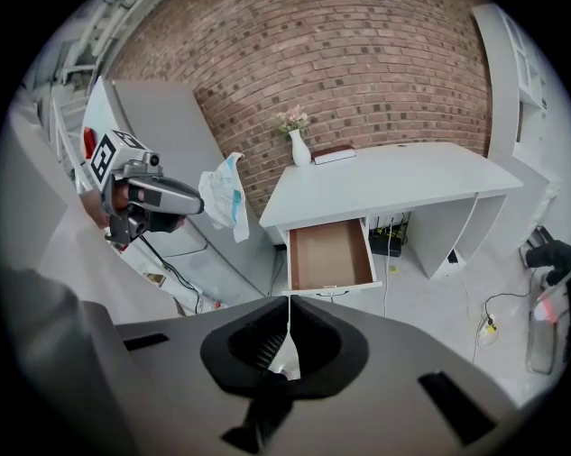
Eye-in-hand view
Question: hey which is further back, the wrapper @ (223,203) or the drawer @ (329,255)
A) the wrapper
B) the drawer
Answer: B

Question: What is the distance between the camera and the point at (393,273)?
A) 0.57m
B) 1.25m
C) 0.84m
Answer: C

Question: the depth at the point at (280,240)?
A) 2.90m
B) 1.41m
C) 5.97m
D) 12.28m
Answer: B

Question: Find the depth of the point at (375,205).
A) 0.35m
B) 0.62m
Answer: A

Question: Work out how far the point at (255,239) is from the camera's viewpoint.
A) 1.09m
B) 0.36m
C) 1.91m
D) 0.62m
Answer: A

